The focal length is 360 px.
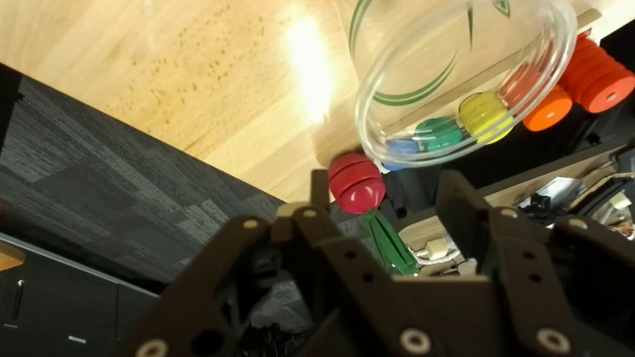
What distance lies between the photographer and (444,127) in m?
0.328

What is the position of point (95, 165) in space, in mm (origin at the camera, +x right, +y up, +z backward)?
(-768, 51, -1259)

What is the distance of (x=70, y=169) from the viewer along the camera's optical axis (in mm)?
1244

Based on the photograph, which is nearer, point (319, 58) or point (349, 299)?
point (349, 299)

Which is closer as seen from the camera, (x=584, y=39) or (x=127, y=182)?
(x=584, y=39)

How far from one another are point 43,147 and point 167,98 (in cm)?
118.5

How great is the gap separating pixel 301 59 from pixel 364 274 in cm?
19.4

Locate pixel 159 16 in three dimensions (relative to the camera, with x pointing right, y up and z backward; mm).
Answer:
(-88, 91, -202)

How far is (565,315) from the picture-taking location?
2.84 inches

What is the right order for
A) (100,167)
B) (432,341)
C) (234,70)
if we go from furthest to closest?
(100,167), (234,70), (432,341)

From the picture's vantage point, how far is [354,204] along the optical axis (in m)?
0.346

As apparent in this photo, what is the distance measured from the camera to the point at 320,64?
10.00 inches

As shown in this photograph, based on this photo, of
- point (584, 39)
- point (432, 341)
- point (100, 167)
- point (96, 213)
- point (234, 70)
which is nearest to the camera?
point (432, 341)

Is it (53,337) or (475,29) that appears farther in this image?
(53,337)

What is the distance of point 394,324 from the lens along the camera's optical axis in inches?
2.75

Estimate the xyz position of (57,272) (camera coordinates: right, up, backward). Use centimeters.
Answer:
(-108.2, -38.7, -151.6)

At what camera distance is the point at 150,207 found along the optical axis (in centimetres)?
149.0

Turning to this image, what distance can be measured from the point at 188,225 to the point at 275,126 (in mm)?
1496

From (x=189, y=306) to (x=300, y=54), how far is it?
198mm

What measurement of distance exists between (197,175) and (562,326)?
1450 millimetres

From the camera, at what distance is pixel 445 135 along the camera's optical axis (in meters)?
0.326

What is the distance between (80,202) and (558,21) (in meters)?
1.549

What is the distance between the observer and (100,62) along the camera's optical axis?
213 mm
